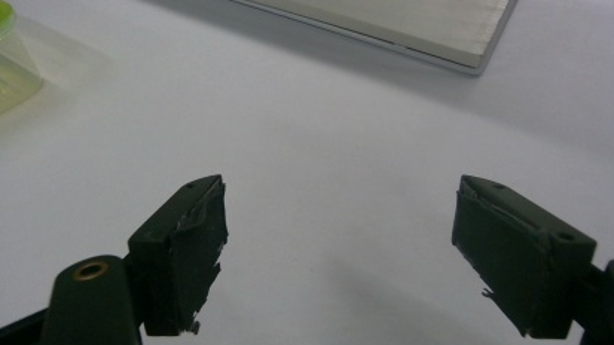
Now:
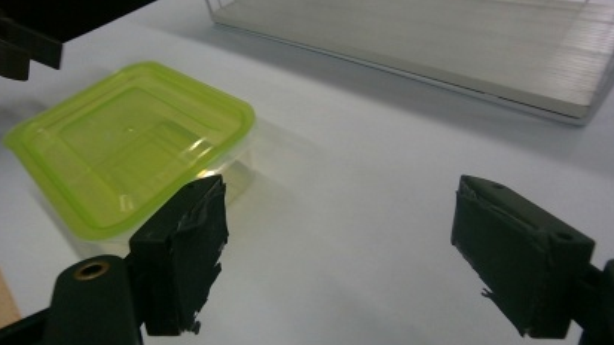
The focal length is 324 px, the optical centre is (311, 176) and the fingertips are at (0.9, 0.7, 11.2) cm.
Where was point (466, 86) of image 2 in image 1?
[378, 37]
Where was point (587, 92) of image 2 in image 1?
[484, 43]
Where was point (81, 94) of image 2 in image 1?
out of view
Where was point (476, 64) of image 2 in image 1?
[387, 14]
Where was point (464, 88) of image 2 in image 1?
[376, 39]
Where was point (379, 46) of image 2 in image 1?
out of view
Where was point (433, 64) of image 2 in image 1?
[345, 13]
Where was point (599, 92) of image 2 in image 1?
[491, 42]
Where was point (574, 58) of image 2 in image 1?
[473, 11]
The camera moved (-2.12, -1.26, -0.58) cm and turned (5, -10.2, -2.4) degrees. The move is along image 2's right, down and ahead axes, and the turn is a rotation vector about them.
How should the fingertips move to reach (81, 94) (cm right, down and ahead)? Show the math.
Match in image 1: out of view, so can't triangulate
Estimated depth ≈ 23.4 cm
Right of the camera ≈ -16.8 cm
Down from the camera ≈ -6.0 cm
Offset = (right, down, depth) − fingertips = (-16.8, -6.0, 23.4) − (0.9, 0.7, 11.2) = (-17.7, -6.7, 12.2) cm
If I closed now, would that point be between the fingertips? no
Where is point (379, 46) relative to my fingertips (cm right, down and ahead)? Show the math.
Match in image 1: out of view, so can't triangulate
Estimated depth ≈ 28.6 cm
Right of the camera = (x − centre x) × depth / focal length = (379 − 311) × 28.6 / 324 = 6.0 cm
Down from the camera = (y − centre y) × depth / focal length = (46 − 176) × 28.6 / 324 = -11.5 cm
Offset = (right, down, depth) − fingertips = (6.0, -11.5, 28.6) − (0.9, 0.7, 11.2) = (5.1, -12.2, 17.4) cm
If I closed now, would that point be between the fingertips? no
